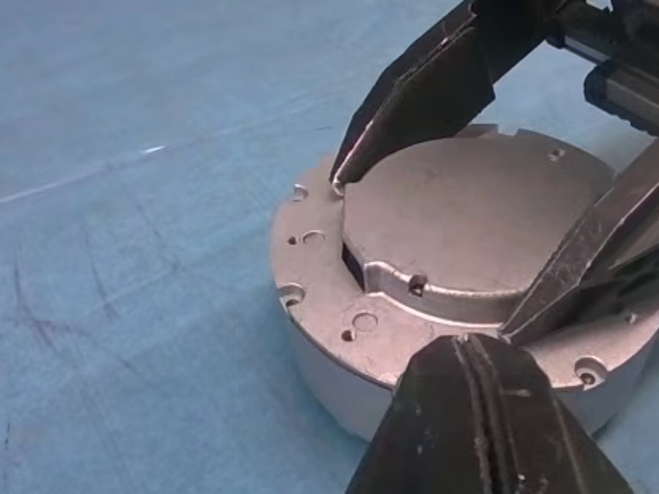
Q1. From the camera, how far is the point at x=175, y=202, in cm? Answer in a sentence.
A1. Measured from the camera, the point at x=175, y=202 is 23.4 centimeters away.

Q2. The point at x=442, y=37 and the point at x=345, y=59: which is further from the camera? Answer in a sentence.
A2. Of the point at x=442, y=37 and the point at x=345, y=59, the camera is farther from the point at x=345, y=59.

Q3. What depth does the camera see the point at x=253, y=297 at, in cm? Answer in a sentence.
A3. The camera is separated from the point at x=253, y=297 by 19.4 centimeters.

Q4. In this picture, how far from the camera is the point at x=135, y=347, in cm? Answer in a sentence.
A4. The camera's distance to the point at x=135, y=347 comes out to 18.4 centimeters.

